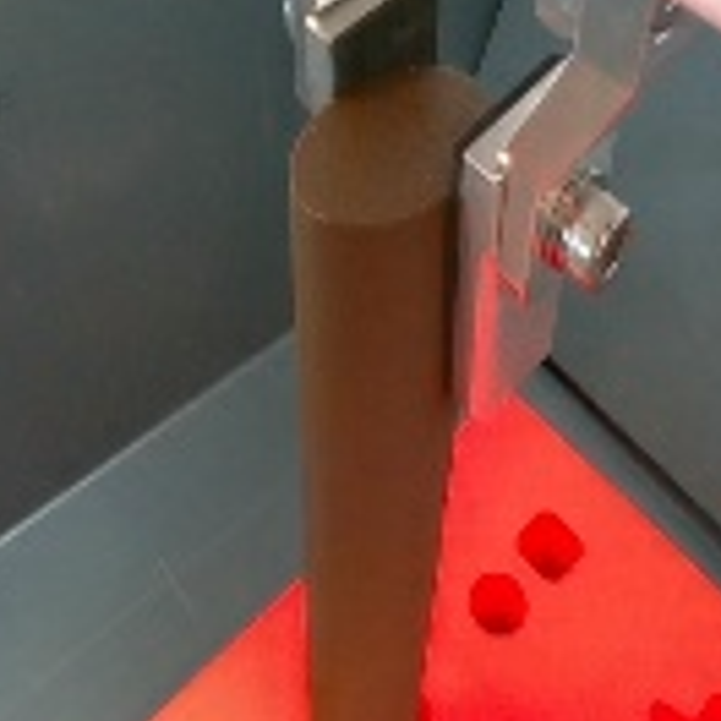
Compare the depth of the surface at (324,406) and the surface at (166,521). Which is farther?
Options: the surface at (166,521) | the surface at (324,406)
the surface at (166,521)

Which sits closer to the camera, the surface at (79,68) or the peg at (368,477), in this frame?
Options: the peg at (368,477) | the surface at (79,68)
the peg at (368,477)

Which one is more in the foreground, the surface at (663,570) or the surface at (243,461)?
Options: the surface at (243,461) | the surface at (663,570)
the surface at (663,570)

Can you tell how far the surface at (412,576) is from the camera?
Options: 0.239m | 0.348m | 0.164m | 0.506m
0.164m

